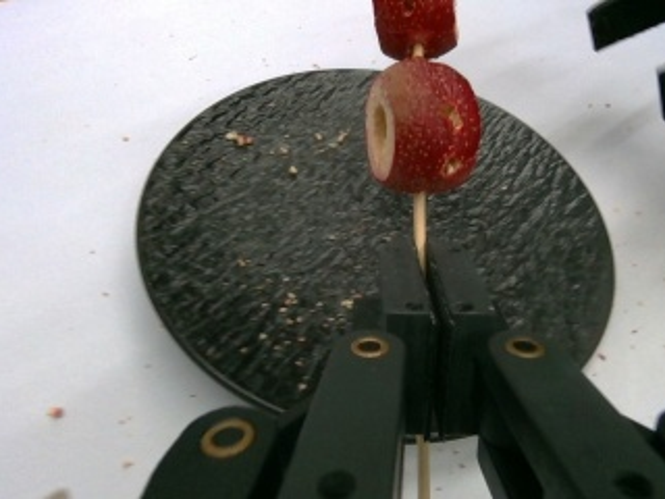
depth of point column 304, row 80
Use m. about 0.257 m
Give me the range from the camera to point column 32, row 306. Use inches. about 7.4 in
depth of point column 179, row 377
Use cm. about 17.3 cm
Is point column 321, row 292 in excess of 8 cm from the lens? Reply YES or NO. YES
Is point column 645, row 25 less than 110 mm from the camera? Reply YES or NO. NO
